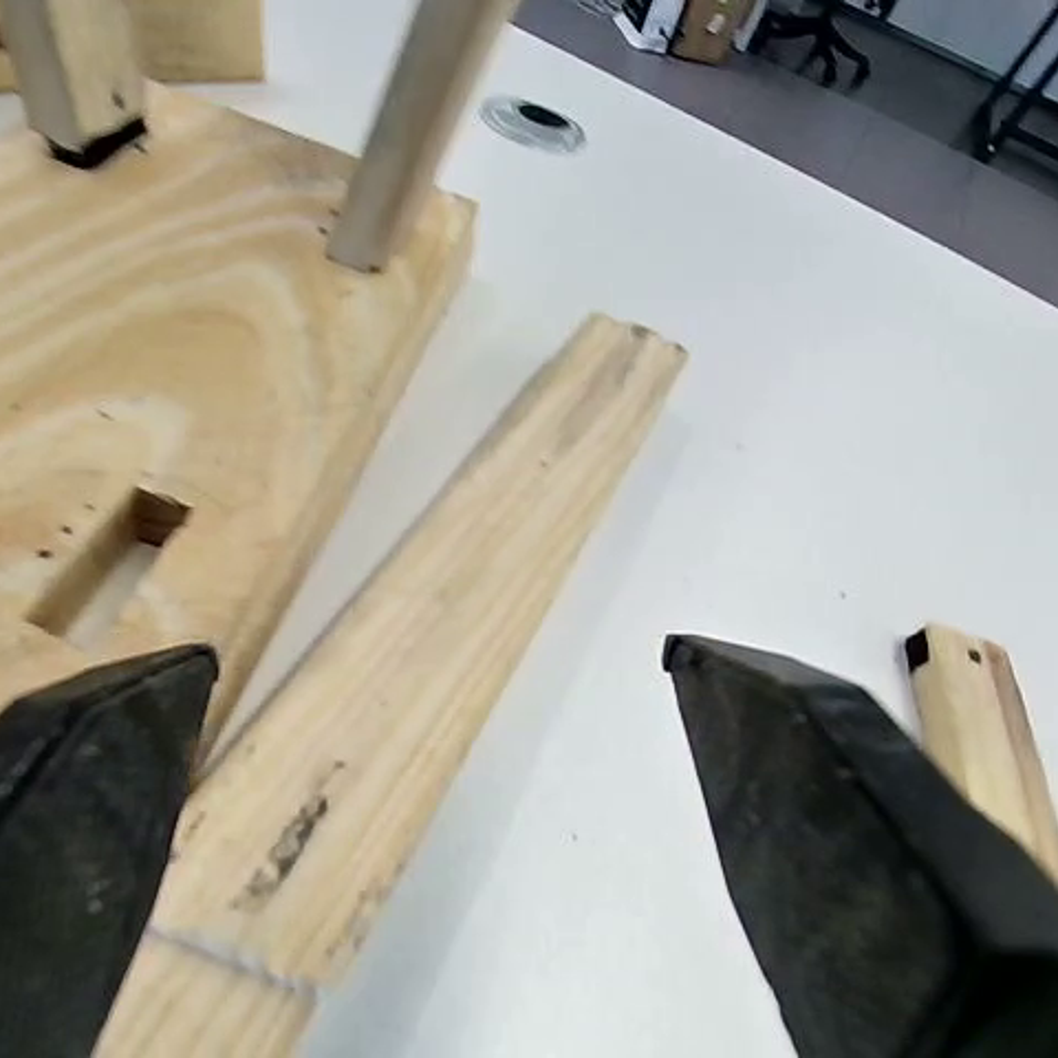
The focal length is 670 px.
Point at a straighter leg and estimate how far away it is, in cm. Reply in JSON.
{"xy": [417, 113], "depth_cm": 16.4}
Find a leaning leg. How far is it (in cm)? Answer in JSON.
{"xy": [82, 67], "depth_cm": 17.9}
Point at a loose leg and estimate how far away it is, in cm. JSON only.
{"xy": [430, 640], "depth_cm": 14.4}
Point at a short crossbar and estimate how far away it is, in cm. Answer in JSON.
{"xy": [977, 730], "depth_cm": 17.4}
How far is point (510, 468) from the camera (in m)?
0.178
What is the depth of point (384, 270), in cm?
19.9
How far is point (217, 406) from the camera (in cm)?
15.9
